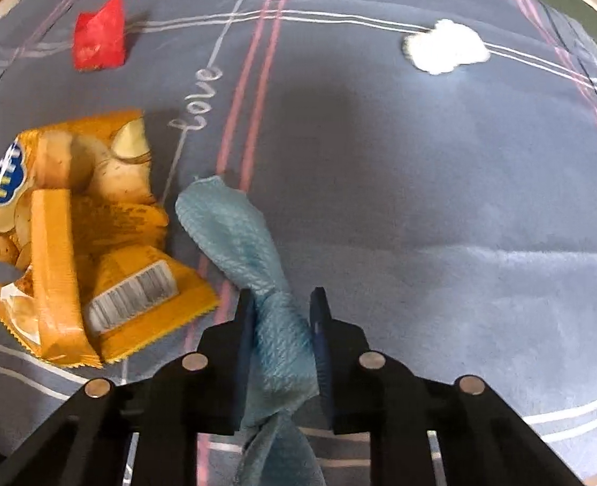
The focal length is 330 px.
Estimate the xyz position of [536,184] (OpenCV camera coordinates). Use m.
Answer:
(0.157, -0.034, 0.172)

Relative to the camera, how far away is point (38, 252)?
0.091 m

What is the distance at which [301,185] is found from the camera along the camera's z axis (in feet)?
0.561

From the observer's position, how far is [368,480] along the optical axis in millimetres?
114

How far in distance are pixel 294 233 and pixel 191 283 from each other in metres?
0.055

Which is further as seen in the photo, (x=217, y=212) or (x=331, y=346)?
(x=217, y=212)

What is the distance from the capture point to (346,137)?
185 mm

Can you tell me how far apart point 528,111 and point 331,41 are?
17.1 cm

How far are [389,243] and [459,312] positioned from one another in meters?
0.049

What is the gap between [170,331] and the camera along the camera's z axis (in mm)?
139

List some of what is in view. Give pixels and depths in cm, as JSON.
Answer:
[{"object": "blue cloth", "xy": [258, 259], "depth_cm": 14.0}]

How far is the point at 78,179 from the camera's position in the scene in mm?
107

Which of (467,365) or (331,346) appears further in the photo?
(467,365)

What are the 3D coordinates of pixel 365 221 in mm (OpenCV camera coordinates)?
(33, -11, 163)

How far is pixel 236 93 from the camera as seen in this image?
0.200 m

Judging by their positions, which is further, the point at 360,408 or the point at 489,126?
the point at 489,126

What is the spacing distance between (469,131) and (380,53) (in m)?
0.094

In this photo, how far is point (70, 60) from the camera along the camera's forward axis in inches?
9.13
